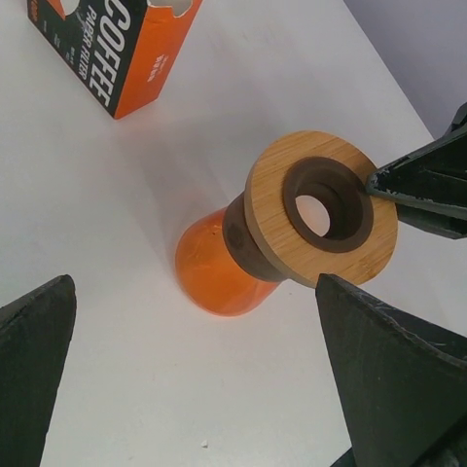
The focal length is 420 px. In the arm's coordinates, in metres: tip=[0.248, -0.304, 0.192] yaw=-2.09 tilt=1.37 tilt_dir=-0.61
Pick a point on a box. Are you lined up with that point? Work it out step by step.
Box: pixel (117, 39)
Going straight down, the gripper lands at: (90, 364)
Offset right in the picture ≈ -0.025 m, after correcting for the viewing angle (in raw pixels, the point is right of the landing spot)
Offset up in the picture ≈ 0.222 m
Picture right, in the arm's axes = (cos(yaw), sin(yaw)) = (cos(-2.09), sin(-2.09)) = (-0.496, -0.868)
Picture up, in the arm's axes = (-sin(yaw), cos(yaw)) = (0.868, -0.496)
Move = offset right × picture right + offset up × picture up = -0.025 × (-0.496, -0.868) + 0.222 × (0.868, -0.496) = (0.205, -0.088) m
Goal = tip + move = (0.248, -0.304) + (0.205, -0.088) = (0.453, -0.392) m
Distance to move = √(0.205² + (-0.088)²) = 0.223 m
Lined up (within 0.02 m)? 0.223 ≥ 0.02, so no
